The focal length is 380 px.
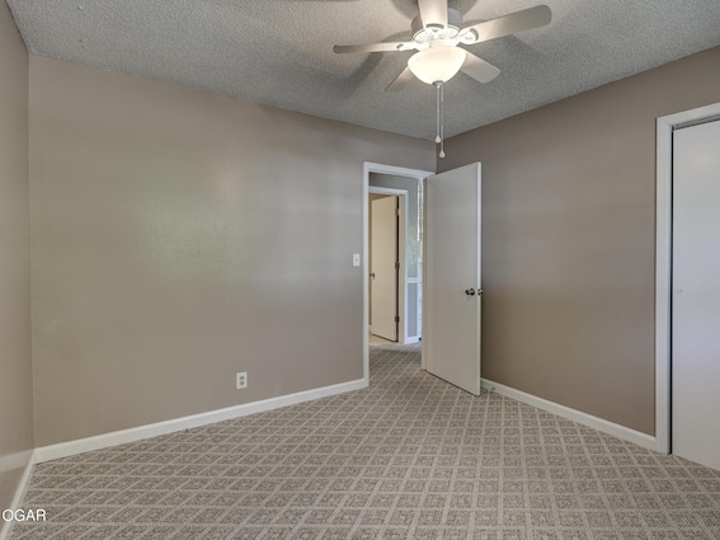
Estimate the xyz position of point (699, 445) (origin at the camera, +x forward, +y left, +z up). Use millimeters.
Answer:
(2287, -2005, -1037)

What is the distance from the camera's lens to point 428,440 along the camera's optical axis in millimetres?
2592

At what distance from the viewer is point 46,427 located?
2.28 m

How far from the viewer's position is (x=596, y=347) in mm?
2747

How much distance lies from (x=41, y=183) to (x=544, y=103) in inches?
136

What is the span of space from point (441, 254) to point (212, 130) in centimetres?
227

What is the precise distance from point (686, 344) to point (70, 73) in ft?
13.4

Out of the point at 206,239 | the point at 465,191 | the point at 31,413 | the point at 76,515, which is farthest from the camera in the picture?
the point at 465,191

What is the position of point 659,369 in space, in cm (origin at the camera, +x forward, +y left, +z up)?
(242, -187, -62)

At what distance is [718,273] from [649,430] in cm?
105

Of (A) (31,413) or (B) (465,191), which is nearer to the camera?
(A) (31,413)

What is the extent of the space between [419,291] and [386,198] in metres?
1.48

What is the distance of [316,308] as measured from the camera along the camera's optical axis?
10.9 feet

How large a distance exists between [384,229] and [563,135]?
10.5 ft

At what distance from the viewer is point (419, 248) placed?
563 cm

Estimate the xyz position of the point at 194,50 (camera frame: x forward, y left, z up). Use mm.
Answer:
(2200, 946, 1258)

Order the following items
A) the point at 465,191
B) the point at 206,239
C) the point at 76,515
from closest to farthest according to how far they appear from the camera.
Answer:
1. the point at 76,515
2. the point at 206,239
3. the point at 465,191

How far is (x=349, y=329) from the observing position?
11.5 ft

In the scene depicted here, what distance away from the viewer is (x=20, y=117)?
206cm

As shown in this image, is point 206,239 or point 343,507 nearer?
point 343,507

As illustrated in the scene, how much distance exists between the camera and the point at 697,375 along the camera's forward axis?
7.53ft

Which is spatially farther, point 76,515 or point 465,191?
point 465,191

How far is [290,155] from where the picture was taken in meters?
3.16
